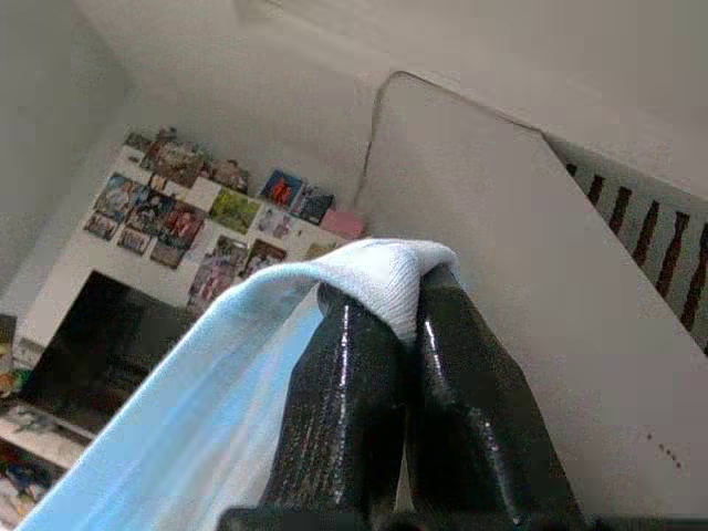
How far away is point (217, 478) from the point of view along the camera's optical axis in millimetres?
97

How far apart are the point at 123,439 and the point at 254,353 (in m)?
0.035

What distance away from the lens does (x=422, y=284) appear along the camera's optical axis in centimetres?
7.7

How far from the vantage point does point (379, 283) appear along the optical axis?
7.2cm

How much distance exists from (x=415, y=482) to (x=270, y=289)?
0.046 m

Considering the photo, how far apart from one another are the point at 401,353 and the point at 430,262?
0.021 m

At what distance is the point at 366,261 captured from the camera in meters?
0.076

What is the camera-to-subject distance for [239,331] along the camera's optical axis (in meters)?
0.100

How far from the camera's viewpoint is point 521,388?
6.3 cm

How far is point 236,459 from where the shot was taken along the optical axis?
98 mm

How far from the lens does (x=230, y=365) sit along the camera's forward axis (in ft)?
0.334

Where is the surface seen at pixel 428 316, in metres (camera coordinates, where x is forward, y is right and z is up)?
(0.069, 0.012, -0.009)

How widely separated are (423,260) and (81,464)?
8.9 centimetres

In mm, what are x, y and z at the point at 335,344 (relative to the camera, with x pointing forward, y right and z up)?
(65, -3, -12)

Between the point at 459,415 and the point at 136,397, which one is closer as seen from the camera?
the point at 459,415

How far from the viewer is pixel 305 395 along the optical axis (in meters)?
0.062

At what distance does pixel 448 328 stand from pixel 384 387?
0.014 meters

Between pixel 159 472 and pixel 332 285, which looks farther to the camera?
pixel 159 472

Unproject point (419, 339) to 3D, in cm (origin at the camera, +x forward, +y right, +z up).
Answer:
(6.8, 1.0, -1.2)

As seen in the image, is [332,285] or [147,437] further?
[147,437]
